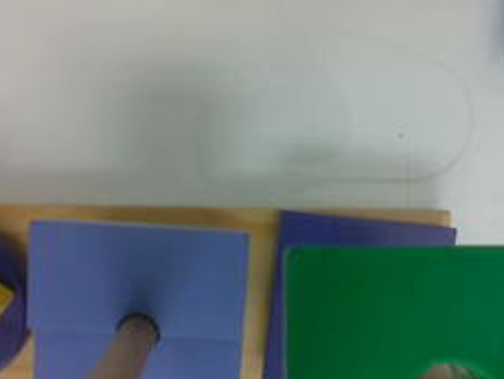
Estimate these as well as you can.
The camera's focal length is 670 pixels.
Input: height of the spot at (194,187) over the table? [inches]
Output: 0.0 inches
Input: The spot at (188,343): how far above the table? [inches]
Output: 3.2 inches
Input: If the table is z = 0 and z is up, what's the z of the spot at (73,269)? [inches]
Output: 3.5 inches
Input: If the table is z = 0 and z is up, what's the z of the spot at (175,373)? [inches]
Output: 3.1 inches
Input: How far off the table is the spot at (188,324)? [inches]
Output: 3.4 inches
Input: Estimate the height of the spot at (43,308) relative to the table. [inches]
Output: 3.4 inches
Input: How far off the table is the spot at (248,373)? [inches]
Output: 0.7 inches
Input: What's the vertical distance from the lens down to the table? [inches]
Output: 12.8 inches
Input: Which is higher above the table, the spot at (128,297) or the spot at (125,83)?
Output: the spot at (128,297)
